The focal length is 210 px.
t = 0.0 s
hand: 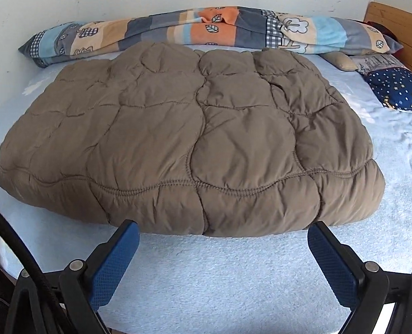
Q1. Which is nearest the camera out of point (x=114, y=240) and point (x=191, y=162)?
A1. point (x=114, y=240)

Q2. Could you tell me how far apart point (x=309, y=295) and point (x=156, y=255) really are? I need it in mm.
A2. 168

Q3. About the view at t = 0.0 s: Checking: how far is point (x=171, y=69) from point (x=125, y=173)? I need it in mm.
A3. 187

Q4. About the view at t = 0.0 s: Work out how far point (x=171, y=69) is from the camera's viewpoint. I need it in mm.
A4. 274

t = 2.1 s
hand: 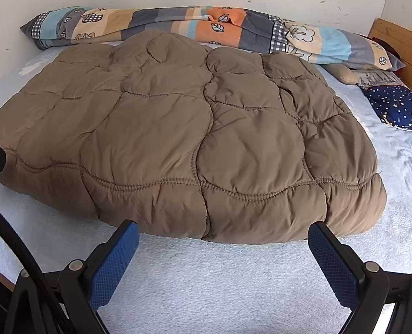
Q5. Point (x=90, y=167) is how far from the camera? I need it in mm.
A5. 142

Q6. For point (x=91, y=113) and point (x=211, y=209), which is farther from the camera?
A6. point (x=91, y=113)

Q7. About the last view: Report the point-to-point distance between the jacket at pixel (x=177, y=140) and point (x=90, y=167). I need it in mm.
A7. 73

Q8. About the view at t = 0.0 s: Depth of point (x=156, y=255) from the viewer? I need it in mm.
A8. 202

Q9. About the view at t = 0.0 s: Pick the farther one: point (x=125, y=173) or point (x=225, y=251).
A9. point (x=225, y=251)

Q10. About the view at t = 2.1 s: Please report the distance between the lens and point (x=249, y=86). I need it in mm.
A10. 221

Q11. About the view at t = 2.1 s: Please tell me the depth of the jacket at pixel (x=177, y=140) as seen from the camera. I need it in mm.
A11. 156

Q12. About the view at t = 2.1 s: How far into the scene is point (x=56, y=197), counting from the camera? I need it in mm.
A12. 149

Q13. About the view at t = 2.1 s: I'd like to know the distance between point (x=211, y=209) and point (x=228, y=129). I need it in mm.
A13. 69

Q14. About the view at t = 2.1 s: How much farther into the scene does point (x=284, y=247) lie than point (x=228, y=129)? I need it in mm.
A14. 27

